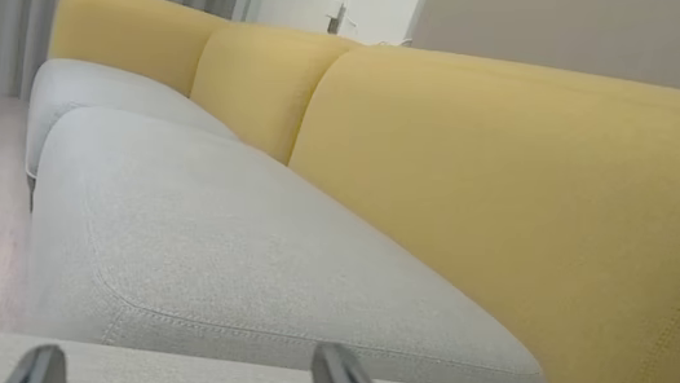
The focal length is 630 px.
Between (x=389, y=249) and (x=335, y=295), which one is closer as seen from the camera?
(x=335, y=295)

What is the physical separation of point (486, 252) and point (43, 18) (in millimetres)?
2952

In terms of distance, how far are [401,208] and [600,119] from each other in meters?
0.374

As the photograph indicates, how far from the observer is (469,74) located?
1.229 meters

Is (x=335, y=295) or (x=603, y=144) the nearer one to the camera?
(x=335, y=295)

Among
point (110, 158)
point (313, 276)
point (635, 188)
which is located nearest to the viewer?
point (313, 276)

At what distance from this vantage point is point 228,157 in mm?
1236

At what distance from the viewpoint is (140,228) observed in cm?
68.2

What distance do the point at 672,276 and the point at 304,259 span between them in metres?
0.393

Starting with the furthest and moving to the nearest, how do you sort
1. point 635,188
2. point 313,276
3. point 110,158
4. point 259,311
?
point 110,158, point 635,188, point 313,276, point 259,311

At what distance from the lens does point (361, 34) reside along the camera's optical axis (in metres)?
2.226

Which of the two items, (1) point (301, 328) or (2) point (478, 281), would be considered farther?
(2) point (478, 281)

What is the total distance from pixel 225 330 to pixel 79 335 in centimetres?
13.8

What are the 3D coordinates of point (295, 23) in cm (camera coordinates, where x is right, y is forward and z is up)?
(-19.4, 273.8, 66.4)

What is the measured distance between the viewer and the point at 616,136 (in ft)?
2.913

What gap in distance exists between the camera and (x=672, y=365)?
0.764 m

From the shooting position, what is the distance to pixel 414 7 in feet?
6.487

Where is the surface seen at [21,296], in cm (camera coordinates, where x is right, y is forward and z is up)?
(-61.7, 113.3, -19.5)

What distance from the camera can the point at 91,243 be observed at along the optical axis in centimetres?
64.6

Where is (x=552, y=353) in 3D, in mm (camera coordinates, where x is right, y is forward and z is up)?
(260, 840, -204)

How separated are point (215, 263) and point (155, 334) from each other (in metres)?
0.123

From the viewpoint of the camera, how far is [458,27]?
180.3cm

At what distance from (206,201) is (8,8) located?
9.411ft
